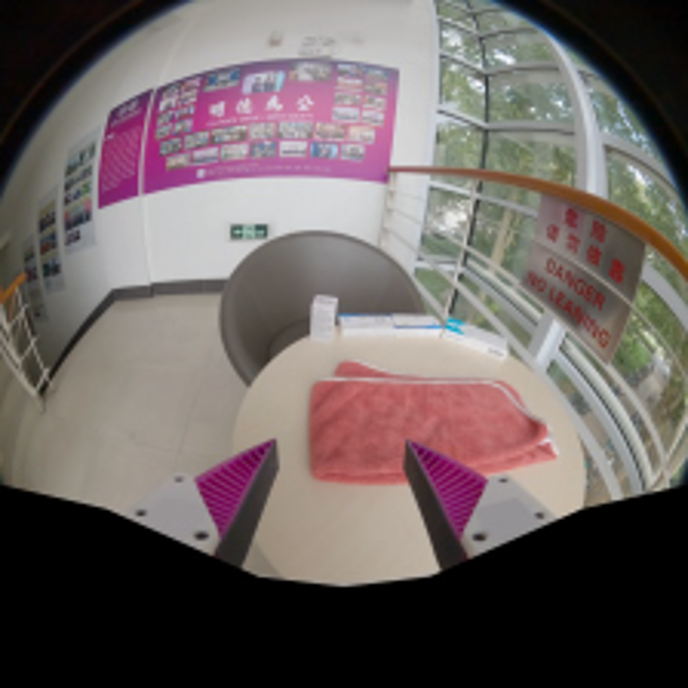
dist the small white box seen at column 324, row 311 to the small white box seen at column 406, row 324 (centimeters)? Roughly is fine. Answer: 19
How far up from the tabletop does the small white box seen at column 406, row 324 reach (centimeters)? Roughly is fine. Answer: 2
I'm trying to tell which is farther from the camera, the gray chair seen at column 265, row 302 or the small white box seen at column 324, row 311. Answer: gray chair
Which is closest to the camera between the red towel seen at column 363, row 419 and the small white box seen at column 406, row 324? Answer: red towel
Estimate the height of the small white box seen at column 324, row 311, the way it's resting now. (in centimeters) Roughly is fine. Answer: 7
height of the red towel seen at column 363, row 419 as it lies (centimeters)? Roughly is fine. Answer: 3
